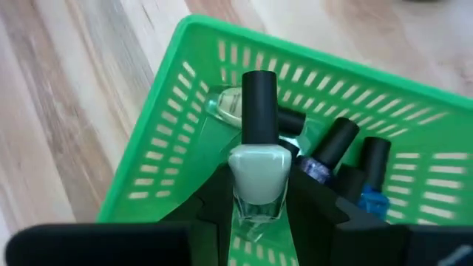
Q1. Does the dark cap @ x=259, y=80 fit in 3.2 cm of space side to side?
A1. Yes.

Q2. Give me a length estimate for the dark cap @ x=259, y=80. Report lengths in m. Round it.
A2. 0.03

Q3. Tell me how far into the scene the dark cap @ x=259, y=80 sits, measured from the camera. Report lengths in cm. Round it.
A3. 10

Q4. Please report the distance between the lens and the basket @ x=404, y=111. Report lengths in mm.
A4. 122

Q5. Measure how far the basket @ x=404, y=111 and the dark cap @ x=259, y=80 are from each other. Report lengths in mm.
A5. 80

